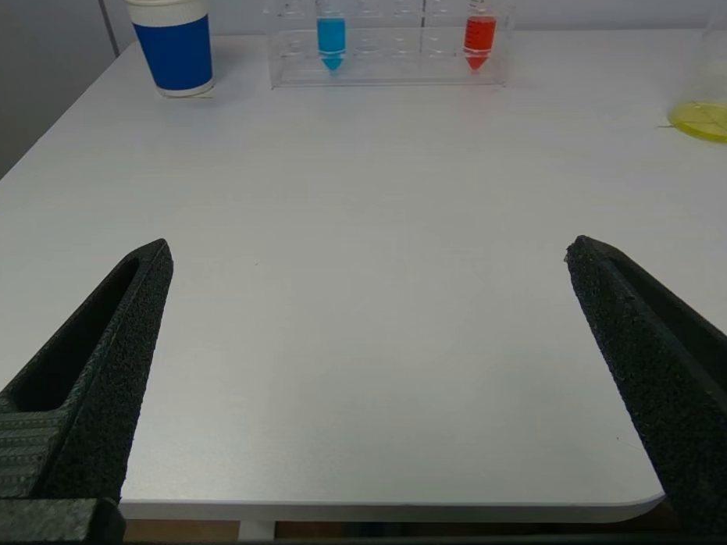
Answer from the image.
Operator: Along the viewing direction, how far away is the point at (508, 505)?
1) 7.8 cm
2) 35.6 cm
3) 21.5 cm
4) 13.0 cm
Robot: 3)
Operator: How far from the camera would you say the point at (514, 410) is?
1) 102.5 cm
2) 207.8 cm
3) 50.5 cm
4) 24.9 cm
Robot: 4)
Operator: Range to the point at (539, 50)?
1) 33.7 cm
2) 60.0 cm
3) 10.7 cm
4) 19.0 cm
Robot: 2)
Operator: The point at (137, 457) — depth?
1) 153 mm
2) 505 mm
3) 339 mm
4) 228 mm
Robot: 4)
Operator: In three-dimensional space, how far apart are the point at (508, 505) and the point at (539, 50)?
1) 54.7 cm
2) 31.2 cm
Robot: 1)
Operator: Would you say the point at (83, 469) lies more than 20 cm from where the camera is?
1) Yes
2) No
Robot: 2)
